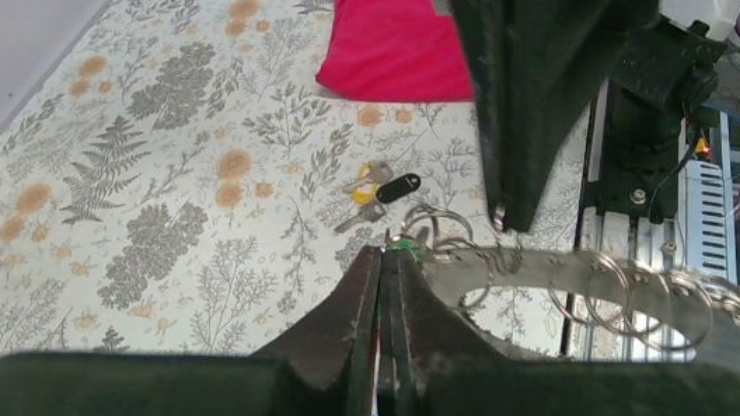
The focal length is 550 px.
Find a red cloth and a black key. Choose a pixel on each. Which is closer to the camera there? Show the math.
Red cloth: at (395, 51), depth ≈ 64.6 cm
Black key: at (405, 184), depth ≈ 55.4 cm
Depths: 55.4 < 64.6
Answer: black key
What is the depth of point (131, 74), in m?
0.72
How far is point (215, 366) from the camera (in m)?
0.03
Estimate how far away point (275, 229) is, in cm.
54.9
